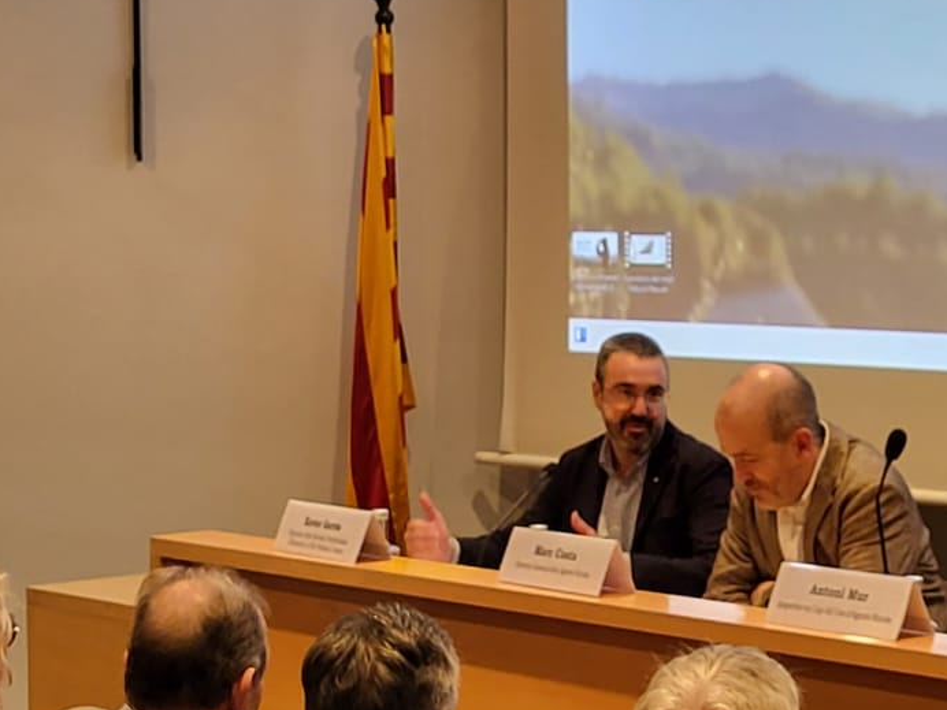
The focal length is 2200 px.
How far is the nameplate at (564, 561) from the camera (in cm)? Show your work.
Edges: (504, 552), (609, 569)
Actual size across the line of sight ≈ 19.7 cm
Size in the image = √((609 - 504)² + (569 - 552)²) = 106 px
Depth = focal length × actual size / size in the image = 2200 × 19.7 / 106 = 408.9 cm
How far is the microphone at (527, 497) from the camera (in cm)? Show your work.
Edges: (555, 465), (502, 538)
Actual size across the line of sight ≈ 22.6 cm
Size in the image = √((555 - 502)² + (538 - 465)²) = 90 px
Depth = focal length × actual size / size in the image = 2200 × 22.6 / 90 = 552.4 cm
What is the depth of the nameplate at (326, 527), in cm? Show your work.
Edges: (275, 535), (392, 548)
Actual size across the line of sight ≈ 24.3 cm
Size in the image = √((392 - 275)² + (548 - 535)²) = 118 px
Depth = focal length × actual size / size in the image = 2200 × 24.3 / 118 = 453.1 cm
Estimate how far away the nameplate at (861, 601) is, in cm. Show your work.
Edges: (767, 606), (934, 626)
Actual size across the line of sight ≈ 27.2 cm
Size in the image = √((934 - 767)² + (626 - 606)²) = 168 px
Depth = focal length × actual size / size in the image = 2200 × 27.2 / 168 = 356.2 cm
